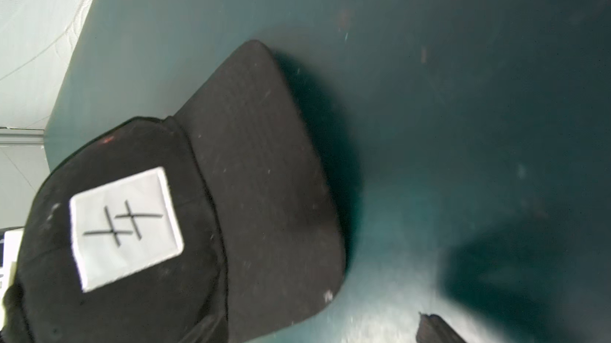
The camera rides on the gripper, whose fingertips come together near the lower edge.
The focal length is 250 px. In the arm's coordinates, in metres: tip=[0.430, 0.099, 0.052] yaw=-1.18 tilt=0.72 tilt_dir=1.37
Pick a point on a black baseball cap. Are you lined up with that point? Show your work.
Black baseball cap: pixel (182, 222)
Spot straight below the gripper: (366, 288)
Gap right in the image: about -0.097 m
Gap up in the image: about 0.027 m
Image right, in the arm's axes = (cos(yaw), sin(yaw)) = (cos(-1.18), sin(-1.18)) = (0.381, -0.925)
Image up, in the arm's axes = (-sin(yaw), cos(yaw)) = (0.925, 0.381)
Move = gap right * image right + gap up * image up = -0.097 * (0.381, -0.925) + 0.027 * (0.925, 0.381) = (-0.012, 0.100) m
Target = tip + move = (0.430, 0.099) + (-0.012, 0.100) = (0.418, 0.199) m
Length of the move = sqrt((-0.012)^2 + 0.100^2) = 0.101 m
Lined up (within 0.02 m)? 0.101 >= 0.02, so no
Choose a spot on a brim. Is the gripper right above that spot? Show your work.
Brim: pixel (241, 123)
Spot straight below the gripper: (366, 288)
Gap right in the image: about -0.063 m
Gap up in the image: about 0.080 m
Image right, in the arm's axes = (cos(yaw), sin(yaw)) = (cos(-1.18), sin(-1.18)) = (0.381, -0.925)
Image up, in the arm's axes = (-sin(yaw), cos(yaw)) = (0.925, 0.381)
Move = gap right * image right + gap up * image up = -0.063 * (0.381, -0.925) + 0.080 * (0.925, 0.381) = (0.050, 0.089) m
Target = tip + move = (0.430, 0.099) + (0.050, 0.089) = (0.480, 0.188) m
Length of the move = sqrt(0.050^2 + 0.089^2) = 0.102 m
Lined up (within 0.02 m)? 0.102 >= 0.02, so no
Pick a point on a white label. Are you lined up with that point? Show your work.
White label: pixel (126, 235)
Spot straight below the gripper: (366, 288)
Gap right in the image: about -0.115 m
Gap up in the image: about 0.022 m
Image right, in the arm's axes = (cos(yaw), sin(yaw)) = (cos(-1.18), sin(-1.18)) = (0.381, -0.925)
Image up, in the arm's axes = (-sin(yaw), cos(yaw)) = (0.925, 0.381)
Move = gap right * image right + gap up * image up = -0.115 * (0.381, -0.925) + 0.022 * (0.925, 0.381) = (-0.023, 0.115) m
Target = tip + move = (0.430, 0.099) + (-0.023, 0.115) = (0.407, 0.214) m
Length of the move = sqrt((-0.023)^2 + 0.115^2) = 0.117 m
Lined up (within 0.02 m)? 0.117 >= 0.02, so no
